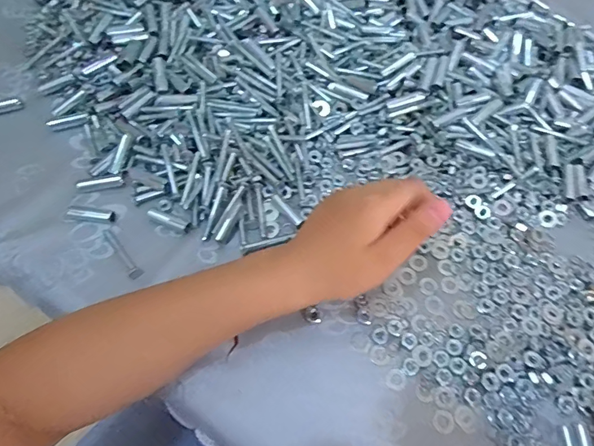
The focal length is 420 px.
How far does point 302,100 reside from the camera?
0.444 metres

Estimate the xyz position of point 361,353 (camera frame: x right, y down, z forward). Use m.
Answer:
(0.053, 0.106, 0.333)

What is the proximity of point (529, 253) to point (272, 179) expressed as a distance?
251 mm

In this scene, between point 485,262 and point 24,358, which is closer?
point 24,358

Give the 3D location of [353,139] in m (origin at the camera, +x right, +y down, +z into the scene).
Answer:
(0.060, -0.087, 0.432)

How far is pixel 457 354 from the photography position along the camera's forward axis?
0.327 m

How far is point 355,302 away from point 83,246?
0.786ft

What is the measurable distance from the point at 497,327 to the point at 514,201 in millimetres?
133

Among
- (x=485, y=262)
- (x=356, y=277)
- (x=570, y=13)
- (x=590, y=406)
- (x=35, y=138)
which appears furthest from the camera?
(x=570, y=13)

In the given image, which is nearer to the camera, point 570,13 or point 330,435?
point 330,435

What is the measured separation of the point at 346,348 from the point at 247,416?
90 millimetres

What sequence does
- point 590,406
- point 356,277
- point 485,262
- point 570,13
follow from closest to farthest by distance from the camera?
point 356,277
point 590,406
point 485,262
point 570,13

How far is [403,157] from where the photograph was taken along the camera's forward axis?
0.428 m

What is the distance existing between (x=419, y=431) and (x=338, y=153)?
26.2 centimetres

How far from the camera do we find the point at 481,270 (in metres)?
0.366

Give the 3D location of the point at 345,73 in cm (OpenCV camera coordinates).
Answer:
(5.4, -16.5, 45.7)

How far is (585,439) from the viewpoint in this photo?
293mm

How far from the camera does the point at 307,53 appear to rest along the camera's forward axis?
0.462 metres

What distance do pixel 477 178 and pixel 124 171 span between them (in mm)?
342

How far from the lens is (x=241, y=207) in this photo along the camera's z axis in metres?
0.384

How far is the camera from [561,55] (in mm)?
491

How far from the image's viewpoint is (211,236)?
38.1cm

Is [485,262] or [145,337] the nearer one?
[145,337]
